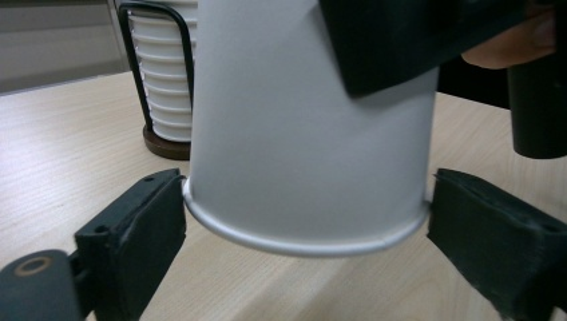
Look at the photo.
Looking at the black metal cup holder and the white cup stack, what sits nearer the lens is the white cup stack.
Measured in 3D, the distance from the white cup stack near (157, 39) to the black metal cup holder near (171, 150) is 9.5 centimetres.
